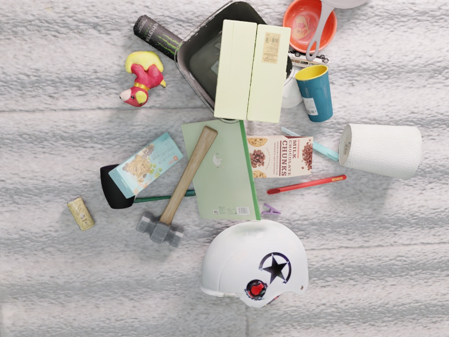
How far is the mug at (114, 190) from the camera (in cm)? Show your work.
Opposite edges: (104, 166), (125, 208)
Physical size ≈ 11.6 cm
Apparent size = √((125 - 104)² + (208 - 166)²) = 47 px
Focal length ≈ 430 px
Distance from the camera = focal length · physical size / apparent size = 430 · 11.6 / 47 = 106.1 cm
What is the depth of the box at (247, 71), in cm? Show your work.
Opposite edges: (254, 22), (243, 120)
Physical size ≈ 19.0 cm
Apparent size = √((254 - 243)² + (120 - 22)²) = 99 px
Distance from the camera = focal length · physical size / apparent size = 430 · 19.0 / 99 = 82.5 cm
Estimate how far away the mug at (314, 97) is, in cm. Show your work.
Opposite edges: (310, 66), (317, 122)
Physical size ≈ 13.6 cm
Apparent size = √((317 - 310)² + (122 - 66)²) = 56 px
Distance from the camera = focal length · physical size / apparent size = 430 · 13.6 / 56 = 104.4 cm
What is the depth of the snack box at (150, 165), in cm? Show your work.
Opposite edges: (117, 186), (176, 143)
Physical size ≈ 17.2 cm
Apparent size = √((176 - 117)² + (186 - 143)²) = 73 px
Distance from the camera = focal length · physical size / apparent size = 430 · 17.2 / 73 = 101.3 cm
